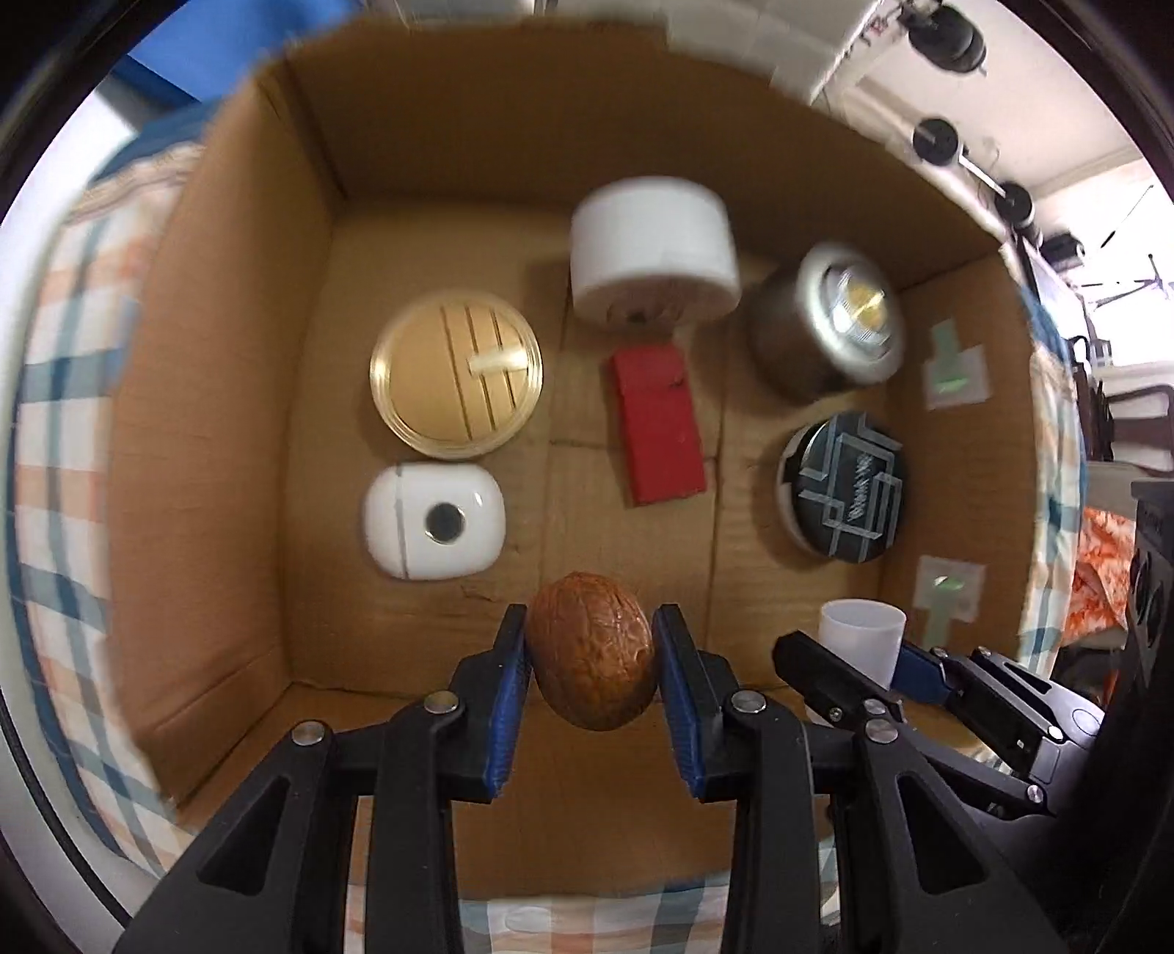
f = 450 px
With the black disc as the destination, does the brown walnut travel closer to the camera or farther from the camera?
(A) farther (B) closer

(A) farther

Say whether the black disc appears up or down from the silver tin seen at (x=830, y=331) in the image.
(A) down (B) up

(A) down

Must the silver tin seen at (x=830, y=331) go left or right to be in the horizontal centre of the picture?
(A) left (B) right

(A) left

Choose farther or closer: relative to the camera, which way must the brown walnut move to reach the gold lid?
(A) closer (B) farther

(B) farther

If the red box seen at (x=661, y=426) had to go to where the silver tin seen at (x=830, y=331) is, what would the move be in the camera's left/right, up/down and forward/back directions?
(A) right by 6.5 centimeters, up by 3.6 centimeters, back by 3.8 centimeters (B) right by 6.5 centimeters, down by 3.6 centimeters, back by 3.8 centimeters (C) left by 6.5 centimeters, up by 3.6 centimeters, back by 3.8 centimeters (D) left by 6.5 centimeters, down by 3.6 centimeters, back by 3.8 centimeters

(A) right by 6.5 centimeters, up by 3.6 centimeters, back by 3.8 centimeters

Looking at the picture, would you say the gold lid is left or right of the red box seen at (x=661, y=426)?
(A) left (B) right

(A) left

